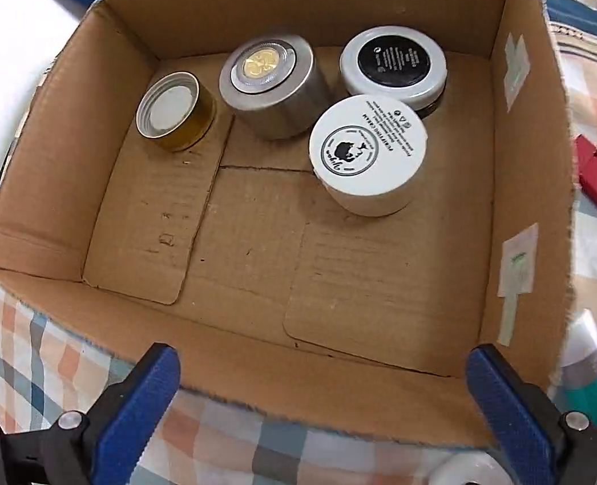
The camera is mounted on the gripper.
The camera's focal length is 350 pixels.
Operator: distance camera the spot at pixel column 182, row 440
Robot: The spot at pixel column 182, row 440 has a depth from the camera of 21.1 centimetres.
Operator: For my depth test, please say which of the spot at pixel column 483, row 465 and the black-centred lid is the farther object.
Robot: When the spot at pixel column 483, row 465 and the black-centred lid are compared by camera distance, the farther is the black-centred lid.
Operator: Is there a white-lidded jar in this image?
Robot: Yes.
